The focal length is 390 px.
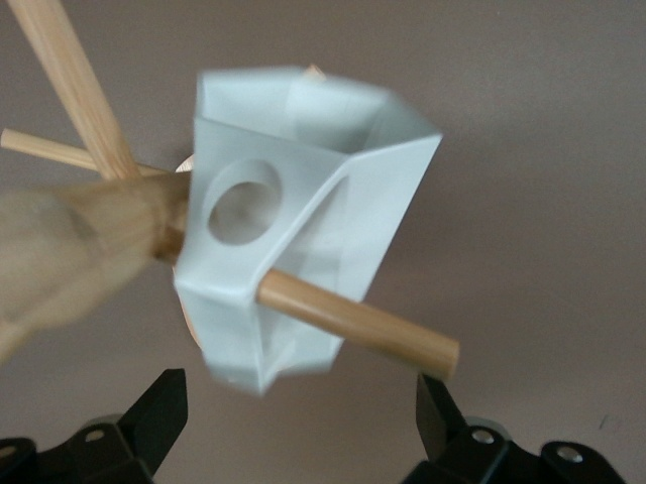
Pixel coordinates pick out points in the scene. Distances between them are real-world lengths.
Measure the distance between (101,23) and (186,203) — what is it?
0.962 feet

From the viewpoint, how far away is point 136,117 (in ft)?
1.088

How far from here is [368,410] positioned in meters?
0.417

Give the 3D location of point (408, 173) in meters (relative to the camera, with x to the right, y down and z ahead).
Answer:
(0.027, -0.024, 0.128)

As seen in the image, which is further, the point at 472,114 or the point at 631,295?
the point at 631,295

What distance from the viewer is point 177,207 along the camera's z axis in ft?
0.368

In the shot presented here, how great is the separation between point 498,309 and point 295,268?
1.172 feet

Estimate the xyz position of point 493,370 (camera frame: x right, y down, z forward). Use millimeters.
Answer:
(181, 135, 423)

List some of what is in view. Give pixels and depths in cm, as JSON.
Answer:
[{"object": "white faceted cup", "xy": [302, 222], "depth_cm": 10.1}]

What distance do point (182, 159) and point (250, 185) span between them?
0.271 meters

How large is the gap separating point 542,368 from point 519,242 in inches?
5.91

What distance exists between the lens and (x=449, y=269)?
39.2 cm

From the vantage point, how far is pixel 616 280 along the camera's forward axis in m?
0.417

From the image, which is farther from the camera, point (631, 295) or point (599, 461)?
point (631, 295)

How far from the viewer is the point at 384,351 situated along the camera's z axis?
0.293 feet

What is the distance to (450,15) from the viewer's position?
342 mm

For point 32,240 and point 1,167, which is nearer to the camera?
point 32,240

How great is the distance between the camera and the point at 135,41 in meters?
0.319
